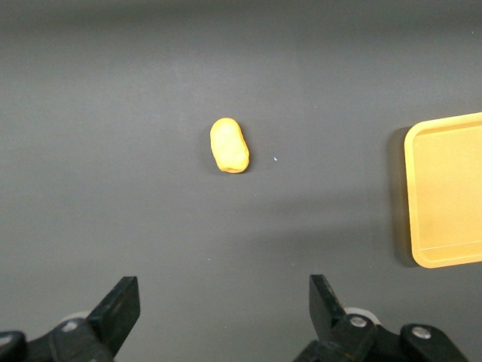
1. After a 400 mm push forward along its pointing axis, is the end effector still shy of the potato @ [228, 145]?
a: No b: Yes
a: No
2. In image space from the wrist cam, does the gripper go up or down toward the potato @ [228, 145]?
a: down b: up
b: up
